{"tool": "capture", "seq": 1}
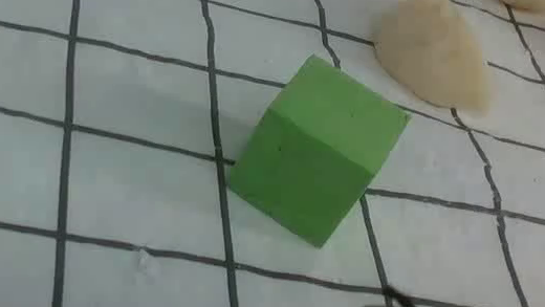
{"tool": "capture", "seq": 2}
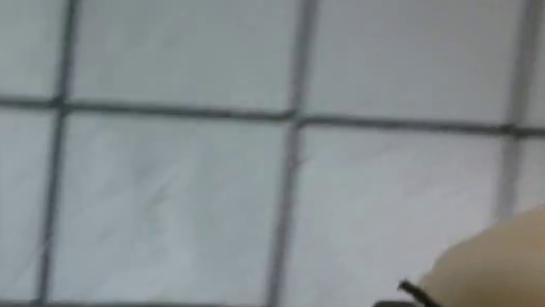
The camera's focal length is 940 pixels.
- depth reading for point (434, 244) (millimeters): 195
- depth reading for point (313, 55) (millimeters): 184
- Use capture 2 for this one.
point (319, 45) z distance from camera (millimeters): 184
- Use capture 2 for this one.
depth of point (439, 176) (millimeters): 194
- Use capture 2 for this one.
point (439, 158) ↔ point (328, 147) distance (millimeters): 23
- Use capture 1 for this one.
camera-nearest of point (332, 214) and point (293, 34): point (332, 214)
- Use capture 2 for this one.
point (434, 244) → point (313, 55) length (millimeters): 45
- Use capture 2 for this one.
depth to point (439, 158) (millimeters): 193
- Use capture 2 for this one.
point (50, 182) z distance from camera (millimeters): 176
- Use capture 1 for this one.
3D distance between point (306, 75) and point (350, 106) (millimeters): 15
